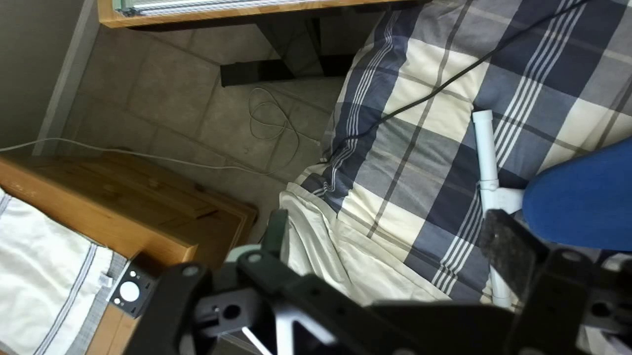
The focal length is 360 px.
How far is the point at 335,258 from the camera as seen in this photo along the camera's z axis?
27.07 inches

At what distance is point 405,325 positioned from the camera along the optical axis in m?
0.088

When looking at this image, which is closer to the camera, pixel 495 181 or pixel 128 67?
pixel 495 181

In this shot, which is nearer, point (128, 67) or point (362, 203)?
point (362, 203)

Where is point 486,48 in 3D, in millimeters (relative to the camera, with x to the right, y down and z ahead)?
(298, -235, 644)

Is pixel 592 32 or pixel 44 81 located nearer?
pixel 592 32

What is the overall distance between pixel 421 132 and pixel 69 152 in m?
1.425

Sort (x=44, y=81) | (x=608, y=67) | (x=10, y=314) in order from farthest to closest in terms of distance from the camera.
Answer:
(x=44, y=81), (x=10, y=314), (x=608, y=67)

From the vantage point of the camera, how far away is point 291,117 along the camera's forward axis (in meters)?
1.354

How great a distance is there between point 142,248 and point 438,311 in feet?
2.586

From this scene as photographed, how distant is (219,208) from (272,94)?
0.460 meters

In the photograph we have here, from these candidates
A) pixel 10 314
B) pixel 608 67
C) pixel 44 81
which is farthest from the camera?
pixel 44 81

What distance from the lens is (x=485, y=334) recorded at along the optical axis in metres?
0.086

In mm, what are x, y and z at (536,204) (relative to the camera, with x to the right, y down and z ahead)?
(358, 41, 594)

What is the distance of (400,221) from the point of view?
0.674m

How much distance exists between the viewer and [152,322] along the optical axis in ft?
0.287

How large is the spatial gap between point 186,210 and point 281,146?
441 mm

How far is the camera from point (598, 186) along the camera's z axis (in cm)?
55.8

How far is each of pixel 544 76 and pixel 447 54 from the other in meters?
0.165

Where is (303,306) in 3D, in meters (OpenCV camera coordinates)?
(-0.003, 0.030, 0.086)

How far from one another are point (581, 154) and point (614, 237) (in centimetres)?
14.3

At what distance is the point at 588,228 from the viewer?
57.2 cm

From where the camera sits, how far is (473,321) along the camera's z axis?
3.54 inches
